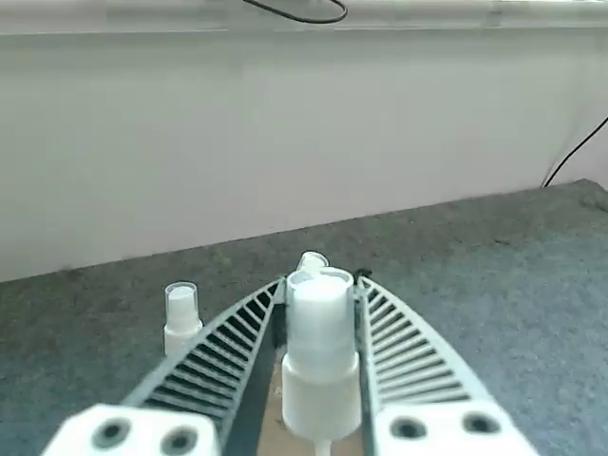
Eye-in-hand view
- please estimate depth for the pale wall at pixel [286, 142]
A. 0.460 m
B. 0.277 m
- A
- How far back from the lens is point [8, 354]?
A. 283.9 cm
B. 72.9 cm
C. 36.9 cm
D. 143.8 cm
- C
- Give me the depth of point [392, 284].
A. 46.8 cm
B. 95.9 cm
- A
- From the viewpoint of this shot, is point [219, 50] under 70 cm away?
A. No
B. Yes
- B
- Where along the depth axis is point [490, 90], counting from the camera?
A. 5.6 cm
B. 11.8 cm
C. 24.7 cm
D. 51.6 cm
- D
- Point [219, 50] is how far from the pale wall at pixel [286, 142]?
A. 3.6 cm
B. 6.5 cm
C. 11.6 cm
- C
